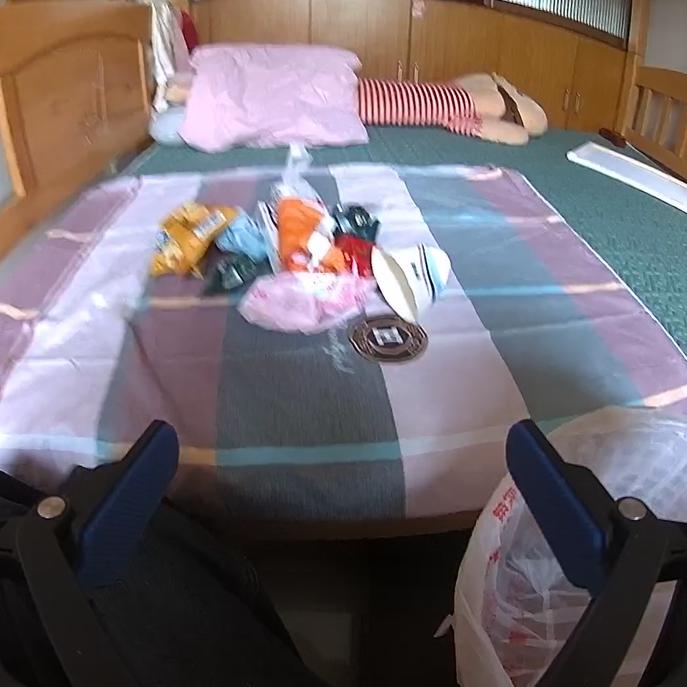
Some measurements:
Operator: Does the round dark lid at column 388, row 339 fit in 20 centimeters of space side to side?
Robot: yes
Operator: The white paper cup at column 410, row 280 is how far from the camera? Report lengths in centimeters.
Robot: 43.0 centimeters from the camera.
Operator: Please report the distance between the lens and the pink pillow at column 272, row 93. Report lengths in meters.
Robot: About 0.960 meters from the camera.
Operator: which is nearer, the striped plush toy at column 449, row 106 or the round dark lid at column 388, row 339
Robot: the round dark lid
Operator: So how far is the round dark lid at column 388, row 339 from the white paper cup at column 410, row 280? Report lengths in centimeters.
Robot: approx 6.8 centimeters
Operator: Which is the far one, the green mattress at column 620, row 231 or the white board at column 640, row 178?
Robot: The more distant is the white board.
